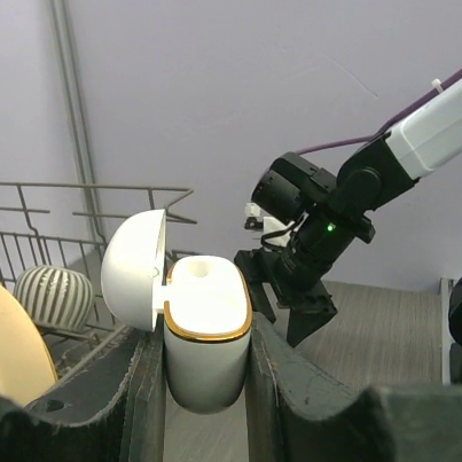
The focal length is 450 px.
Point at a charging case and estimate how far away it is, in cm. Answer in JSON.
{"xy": [204, 303], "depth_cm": 11.7}
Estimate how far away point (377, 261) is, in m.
0.812
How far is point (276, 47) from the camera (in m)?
0.735
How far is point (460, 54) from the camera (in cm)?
63.9
